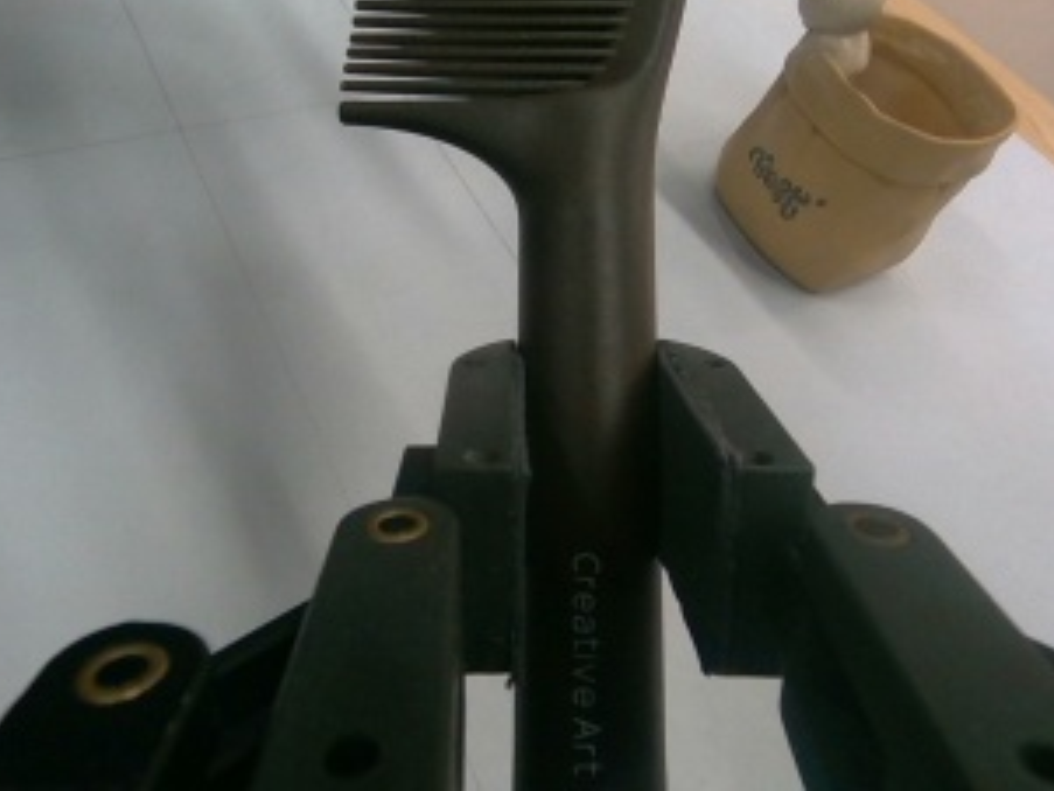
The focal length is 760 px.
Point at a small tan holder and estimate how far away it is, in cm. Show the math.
Position in the image: (849, 155)
Edge pixels: (765, 251), (947, 43)
Size in pixels = √((947 - 765)² + (251 - 43)²) = 276 px
Actual size ≈ 9.8 cm
Depth = focal length · actual size / size in pixels = 760 · 9.8 / 276 = 27.0 cm
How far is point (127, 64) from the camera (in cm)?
30.6
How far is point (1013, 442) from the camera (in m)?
0.275
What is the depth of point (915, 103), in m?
0.288
